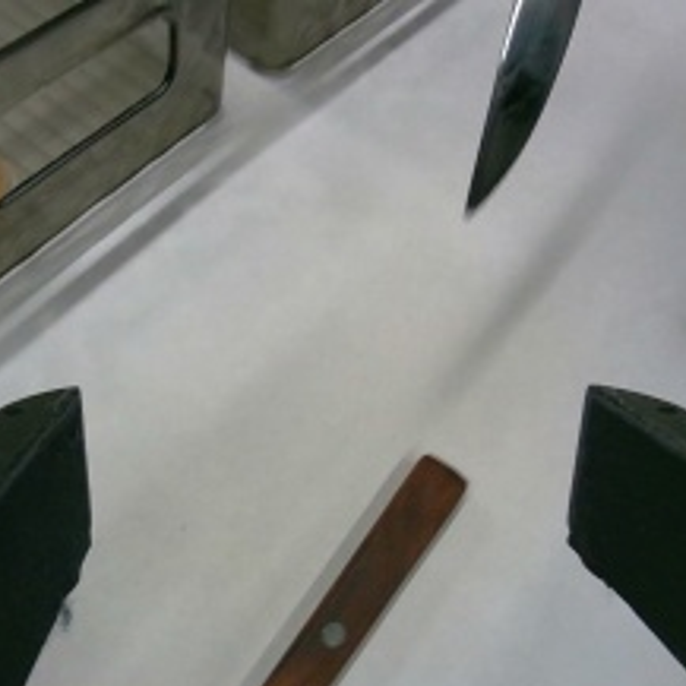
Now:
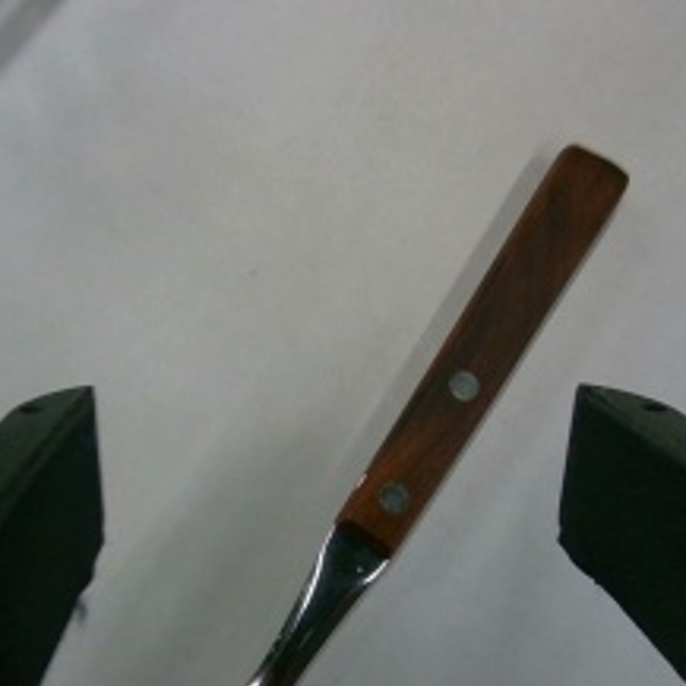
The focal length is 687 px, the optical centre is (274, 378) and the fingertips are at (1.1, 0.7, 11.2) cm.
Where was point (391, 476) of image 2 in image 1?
out of view
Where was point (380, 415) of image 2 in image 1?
[271, 651]
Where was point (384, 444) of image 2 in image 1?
[271, 675]
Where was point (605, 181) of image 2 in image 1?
[449, 485]
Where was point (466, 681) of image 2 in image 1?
out of view
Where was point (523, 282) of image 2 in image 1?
[384, 556]
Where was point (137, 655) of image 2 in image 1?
out of view
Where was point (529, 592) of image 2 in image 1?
out of view
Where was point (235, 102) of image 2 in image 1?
[187, 395]
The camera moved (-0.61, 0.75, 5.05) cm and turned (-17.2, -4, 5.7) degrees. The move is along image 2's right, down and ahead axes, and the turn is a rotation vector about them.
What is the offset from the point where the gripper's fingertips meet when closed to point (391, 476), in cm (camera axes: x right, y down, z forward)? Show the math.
Match in image 1: out of view, so can't triangulate
Depth by eye ~ 13.6 cm
Right of the camera = (x - centre x) * depth / focal length = (391 - 274) * 13.6 / 687 = 2.3 cm
Down from the camera = (y - centre y) * depth / focal length = (476 - 378) * 13.6 / 687 = 1.9 cm
Offset = (right, down, depth) - fingertips = (2.3, 1.9, 13.6) - (1.1, 0.7, 11.2) = (1.2, 1.2, 2.4) cm
Between the fingers? no
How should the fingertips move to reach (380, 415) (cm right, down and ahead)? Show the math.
Match in image 1: (271, 651)
Lens distortion: small
Corrected for the turn = (271, 651) rotated by (17.2, 4, -5.7) degrees = (333, 429)
Shift in x = 333 - 380 = -47 px
Pixels from centre = 333 - 274 = 59 px
Depth = (focal length * move right - pixels from centre * move ahead) / shift = (687 * (-0.61) - 59 * 5.05) / (-47) = (-419.07 - 297.95) / (-47) = -717.02 / (-47) = 15.3 cm
Right of the camera = (x - centre x) * depth / focal length = (380 - 274) * 15.3 / 687 = 2.4 cm
Down from the camera = (y - centre y) * depth / focal length = (415 - 378) * 15.3 / 687 = 0.8 cm
Offset = (right, down, depth) - fingertips = (2.4, 0.8, 15.3) - (1.1, 0.7, 11.2) = (1.3, 0.1, 4.1) cm
Between the fingers? no
